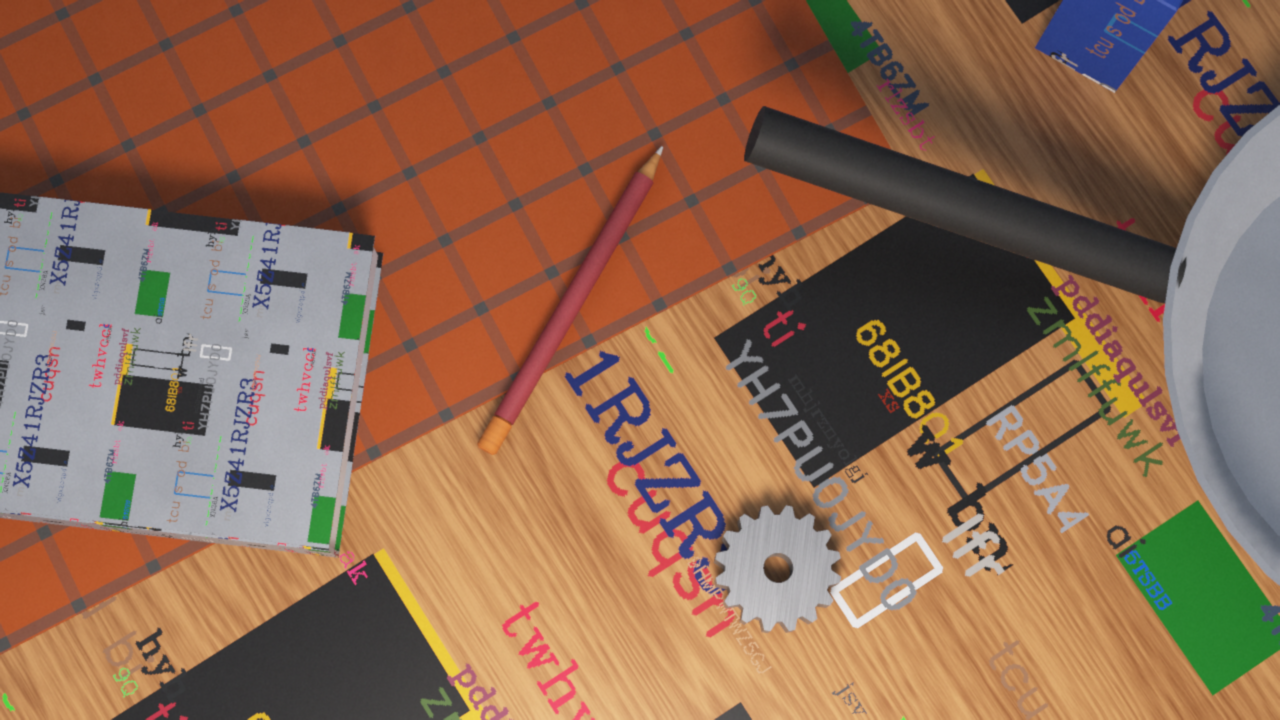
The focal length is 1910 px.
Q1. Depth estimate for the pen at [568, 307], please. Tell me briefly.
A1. Estimated at 75.7 centimeters.

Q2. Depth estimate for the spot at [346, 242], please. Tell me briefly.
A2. Estimated at 74.2 centimeters.

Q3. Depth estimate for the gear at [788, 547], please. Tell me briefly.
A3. Estimated at 73.3 centimeters.

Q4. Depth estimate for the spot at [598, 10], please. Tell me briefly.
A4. Estimated at 79.0 centimeters.

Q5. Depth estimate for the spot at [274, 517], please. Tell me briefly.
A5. Estimated at 72.1 centimeters.

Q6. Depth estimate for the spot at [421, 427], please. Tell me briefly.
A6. Estimated at 75.6 centimeters.

